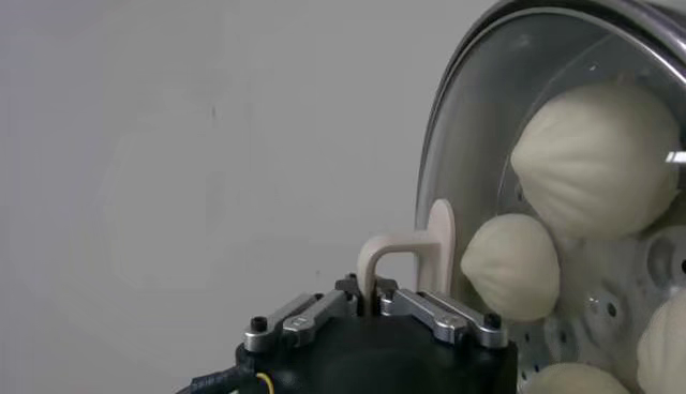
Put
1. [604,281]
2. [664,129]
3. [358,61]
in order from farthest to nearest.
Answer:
[358,61] → [604,281] → [664,129]

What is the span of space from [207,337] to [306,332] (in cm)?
42.5

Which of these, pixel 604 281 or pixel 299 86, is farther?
pixel 299 86

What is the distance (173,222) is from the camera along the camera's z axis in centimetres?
49.5

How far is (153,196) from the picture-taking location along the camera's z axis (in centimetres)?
49.1

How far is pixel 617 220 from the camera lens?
15.8cm

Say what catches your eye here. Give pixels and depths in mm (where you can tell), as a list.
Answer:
- cover (472, 139): 275 mm
- cream-white bar handle (406, 242)

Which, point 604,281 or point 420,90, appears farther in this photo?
point 420,90

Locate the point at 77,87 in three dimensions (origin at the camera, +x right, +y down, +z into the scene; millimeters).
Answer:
(-360, -157, 475)

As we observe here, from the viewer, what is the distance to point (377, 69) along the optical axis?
479 millimetres

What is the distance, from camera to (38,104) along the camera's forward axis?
0.48 metres

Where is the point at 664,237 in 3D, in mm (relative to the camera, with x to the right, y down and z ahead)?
(145, 16, 159)

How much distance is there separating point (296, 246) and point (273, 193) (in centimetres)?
8.2

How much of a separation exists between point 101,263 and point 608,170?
23.01 inches

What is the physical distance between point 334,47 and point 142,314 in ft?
1.53

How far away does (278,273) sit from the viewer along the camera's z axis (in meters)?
0.51

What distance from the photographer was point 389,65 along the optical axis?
18.83 inches

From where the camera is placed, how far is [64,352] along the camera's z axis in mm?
511
